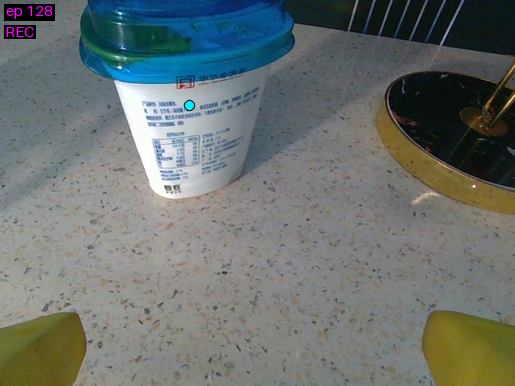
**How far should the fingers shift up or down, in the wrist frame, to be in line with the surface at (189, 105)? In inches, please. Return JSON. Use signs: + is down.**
{"down_in": -1.7}

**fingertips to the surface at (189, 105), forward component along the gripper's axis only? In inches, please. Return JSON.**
{"value_in": 3.5}

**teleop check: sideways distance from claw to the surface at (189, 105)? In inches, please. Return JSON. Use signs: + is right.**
{"right_in": -1.1}

